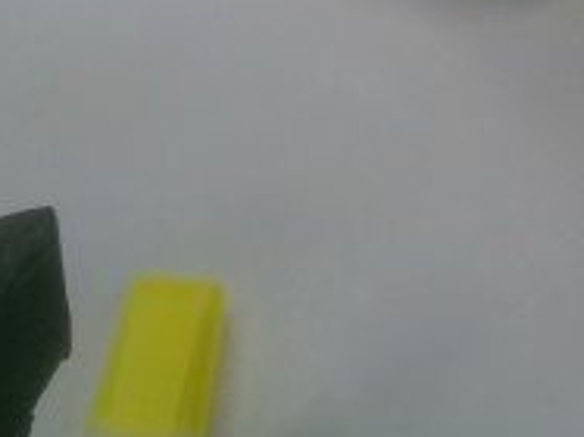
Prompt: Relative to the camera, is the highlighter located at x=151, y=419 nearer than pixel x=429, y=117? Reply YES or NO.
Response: YES

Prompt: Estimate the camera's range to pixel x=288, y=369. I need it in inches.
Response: roughly 6.5 in

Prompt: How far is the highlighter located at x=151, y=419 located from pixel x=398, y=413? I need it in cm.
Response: roughly 5.7 cm

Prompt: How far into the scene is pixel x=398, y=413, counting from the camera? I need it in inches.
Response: roughly 6.2 in

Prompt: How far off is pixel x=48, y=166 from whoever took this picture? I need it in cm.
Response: roughly 20.5 cm

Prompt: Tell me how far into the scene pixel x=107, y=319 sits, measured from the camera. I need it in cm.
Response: roughly 17.0 cm

